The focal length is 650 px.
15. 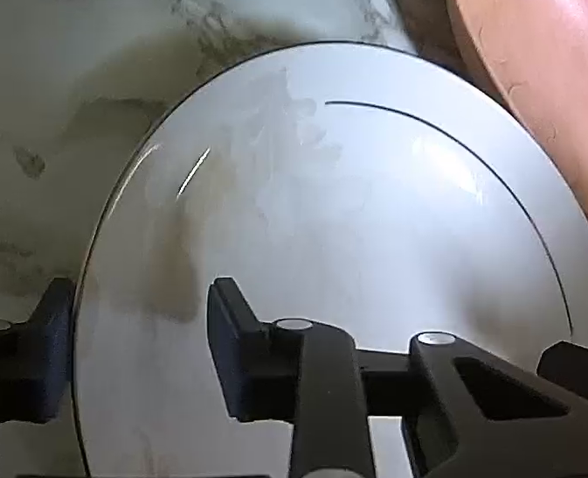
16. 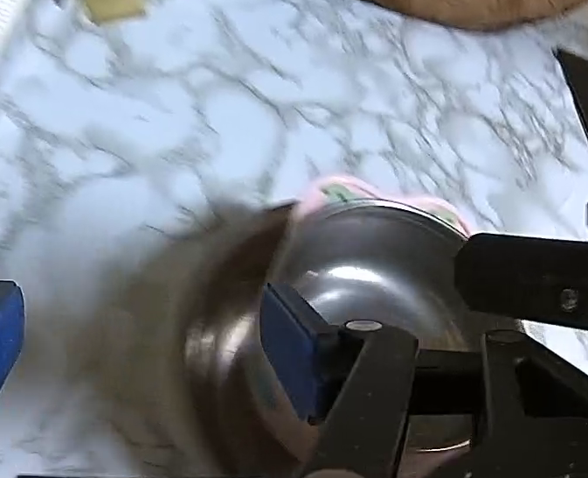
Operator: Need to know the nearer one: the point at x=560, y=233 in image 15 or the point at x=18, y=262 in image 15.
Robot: The point at x=18, y=262 in image 15.
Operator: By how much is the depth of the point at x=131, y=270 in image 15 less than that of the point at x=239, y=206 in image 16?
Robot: 0.233 m.
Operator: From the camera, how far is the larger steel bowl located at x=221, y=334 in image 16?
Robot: 0.306 m.
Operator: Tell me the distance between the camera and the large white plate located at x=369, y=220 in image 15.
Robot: 0.219 m.
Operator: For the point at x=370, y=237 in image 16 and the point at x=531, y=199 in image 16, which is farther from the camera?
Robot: The point at x=531, y=199 in image 16.
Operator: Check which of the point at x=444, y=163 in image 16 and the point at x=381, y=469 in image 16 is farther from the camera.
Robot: The point at x=444, y=163 in image 16.
